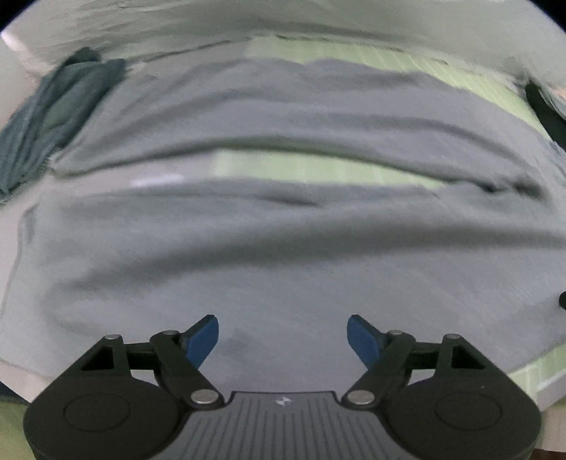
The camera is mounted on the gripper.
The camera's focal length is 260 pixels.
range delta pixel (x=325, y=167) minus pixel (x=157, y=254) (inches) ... 1.5
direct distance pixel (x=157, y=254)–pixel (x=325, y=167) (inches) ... 6.9
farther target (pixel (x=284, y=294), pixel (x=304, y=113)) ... pixel (x=304, y=113)
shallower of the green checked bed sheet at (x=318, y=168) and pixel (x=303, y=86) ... green checked bed sheet at (x=318, y=168)
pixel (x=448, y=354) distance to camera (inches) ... 3.0
